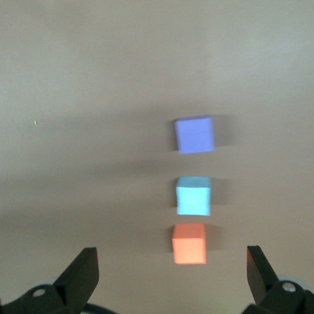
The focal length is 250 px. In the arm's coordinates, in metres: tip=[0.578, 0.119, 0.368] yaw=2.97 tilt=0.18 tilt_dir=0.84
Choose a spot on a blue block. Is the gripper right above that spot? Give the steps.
Blue block: pixel (194, 196)
Going straight down, the gripper lands at: (198, 146)
Gap right in the image ≈ -0.008 m
Gap up in the image ≈ -0.106 m
Image right, in the arm's axes = (cos(yaw), sin(yaw)) = (cos(2.97), sin(2.97)) = (-0.985, 0.171)
Image up, in the arm's axes = (-sin(yaw), cos(yaw)) = (-0.171, -0.985)
Move = gap right × image right + gap up × image up = -0.008 × (-0.985, 0.171) + (-0.106) × (-0.171, -0.985) = (0.026, 0.103) m
New position = tip + move = (0.578, 0.119) + (0.026, 0.103) = (0.604, 0.222) m
Length of the move = √(0.026² + 0.103²) = 0.106 m
Lined up (within 0.02 m)? 0.106 ≥ 0.02, so no
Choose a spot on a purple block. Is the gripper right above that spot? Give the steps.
Purple block: pixel (194, 135)
Going straight down, the gripper lands at: (198, 146)
Gap right in the image ≈ -0.007 m
Gap up in the image ≈ 0.020 m
Image right, in the arm's axes = (cos(yaw), sin(yaw)) = (cos(2.97), sin(2.97)) = (-0.985, 0.171)
Image up, in the arm's axes = (-sin(yaw), cos(yaw)) = (-0.171, -0.985)
Move = gap right × image right + gap up × image up = -0.007 × (-0.985, 0.171) + 0.020 × (-0.171, -0.985) = (0.003, -0.021) m
New position = tip + move = (0.578, 0.119) + (0.003, -0.021) = (0.581, 0.098) m
Length of the move = √(0.003² + (-0.021)²) = 0.021 m
Lined up (within 0.02 m)? 0.021 ≥ 0.02, so no
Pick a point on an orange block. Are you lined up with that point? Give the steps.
Orange block: pixel (189, 244)
Going straight down, the gripper lands at: (198, 146)
Gap right in the image ≈ -0.018 m
Gap up in the image ≈ -0.211 m
Image right, in the arm's axes = (cos(yaw), sin(yaw)) = (cos(2.97), sin(2.97)) = (-0.985, 0.171)
Image up, in the arm's axes = (-sin(yaw), cos(yaw)) = (-0.171, -0.985)
Move = gap right × image right + gap up × image up = -0.018 × (-0.985, 0.171) + (-0.211) × (-0.171, -0.985) = (0.054, 0.205) m
New position = tip + move = (0.578, 0.119) + (0.054, 0.205) = (0.632, 0.324) m
Length of the move = √(0.054² + 0.205²) = 0.212 m
Lined up (within 0.02 m)? 0.212 ≥ 0.02, so no
